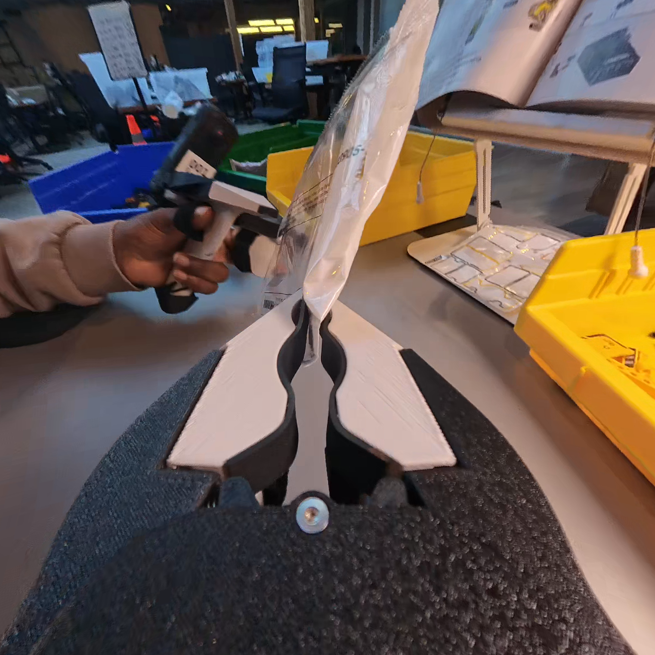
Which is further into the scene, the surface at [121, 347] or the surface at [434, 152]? surface at [434, 152]
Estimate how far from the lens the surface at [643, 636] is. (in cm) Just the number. 14.7
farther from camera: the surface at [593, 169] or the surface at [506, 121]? surface at [593, 169]
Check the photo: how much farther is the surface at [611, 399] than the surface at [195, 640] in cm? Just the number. 14.8
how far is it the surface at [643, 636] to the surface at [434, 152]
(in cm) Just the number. 58.8
